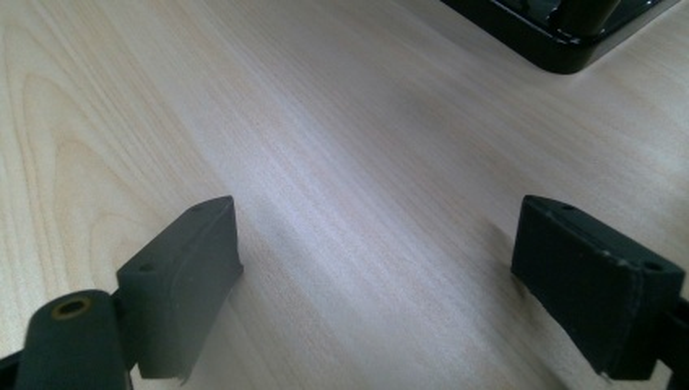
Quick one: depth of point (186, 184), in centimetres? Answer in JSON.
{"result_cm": 11.6}

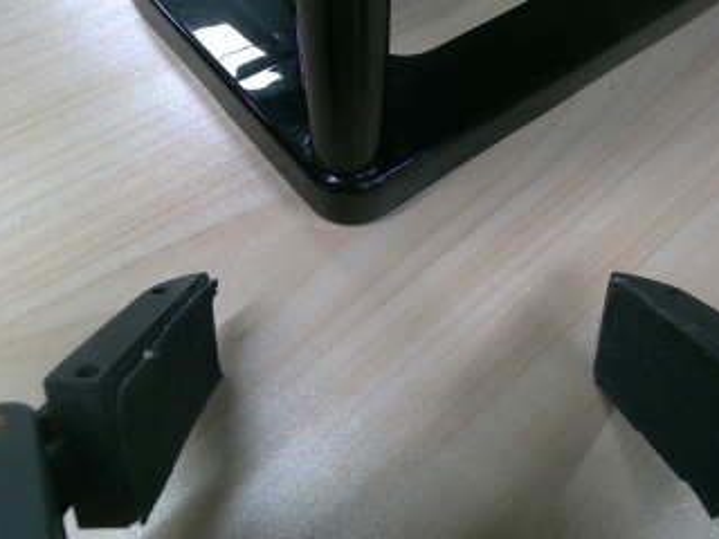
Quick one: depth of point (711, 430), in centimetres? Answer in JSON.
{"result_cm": 6.5}

